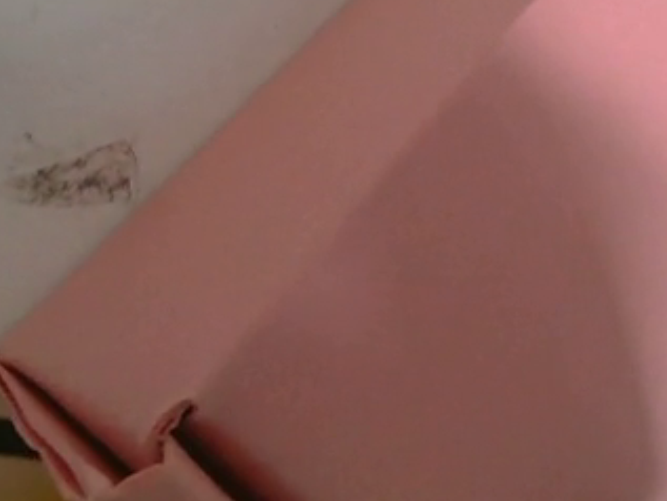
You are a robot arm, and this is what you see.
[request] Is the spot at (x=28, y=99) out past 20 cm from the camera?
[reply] no
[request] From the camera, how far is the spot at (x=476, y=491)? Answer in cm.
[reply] 8.5 cm or so.
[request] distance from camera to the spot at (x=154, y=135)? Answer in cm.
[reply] The camera is 10.3 cm from the spot at (x=154, y=135).
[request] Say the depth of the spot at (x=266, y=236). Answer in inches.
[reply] Roughly 3.2 in from the viewpoint.
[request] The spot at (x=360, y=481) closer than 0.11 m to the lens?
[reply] yes
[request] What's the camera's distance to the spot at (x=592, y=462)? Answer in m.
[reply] Depth: 0.094 m.
